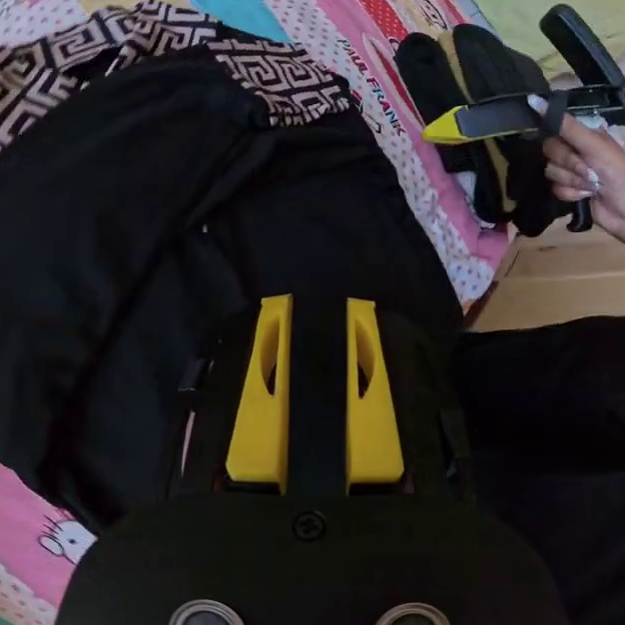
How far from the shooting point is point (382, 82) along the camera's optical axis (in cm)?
30.7

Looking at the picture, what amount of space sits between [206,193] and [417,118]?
0.35 m

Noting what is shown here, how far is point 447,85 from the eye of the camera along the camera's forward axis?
0.975 feet

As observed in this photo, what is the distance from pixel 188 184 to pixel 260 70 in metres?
0.13

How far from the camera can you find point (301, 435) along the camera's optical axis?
0.650 ft

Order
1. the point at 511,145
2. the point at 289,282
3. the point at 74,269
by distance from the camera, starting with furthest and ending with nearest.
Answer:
1. the point at 511,145
2. the point at 289,282
3. the point at 74,269

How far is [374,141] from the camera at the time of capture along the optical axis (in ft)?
0.83

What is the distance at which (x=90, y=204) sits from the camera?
129 mm

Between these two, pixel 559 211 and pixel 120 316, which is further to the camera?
pixel 559 211

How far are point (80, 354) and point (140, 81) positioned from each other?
0.18 m

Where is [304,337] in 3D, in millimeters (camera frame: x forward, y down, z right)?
(202, 18, -5)

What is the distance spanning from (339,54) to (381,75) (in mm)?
73

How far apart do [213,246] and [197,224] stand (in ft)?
0.06

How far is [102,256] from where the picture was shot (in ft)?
0.44

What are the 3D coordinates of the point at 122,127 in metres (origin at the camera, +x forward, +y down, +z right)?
(0.134, -0.118, -0.124)

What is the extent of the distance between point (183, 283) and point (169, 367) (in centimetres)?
5.0

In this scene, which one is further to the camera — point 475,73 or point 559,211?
point 559,211

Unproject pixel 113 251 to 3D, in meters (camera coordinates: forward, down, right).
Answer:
(0.138, -0.034, -0.115)

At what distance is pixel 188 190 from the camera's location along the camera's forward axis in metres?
0.17

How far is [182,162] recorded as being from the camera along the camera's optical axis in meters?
0.16

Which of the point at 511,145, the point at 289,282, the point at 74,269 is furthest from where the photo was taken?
the point at 511,145

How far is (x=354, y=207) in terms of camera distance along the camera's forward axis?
0.770 ft
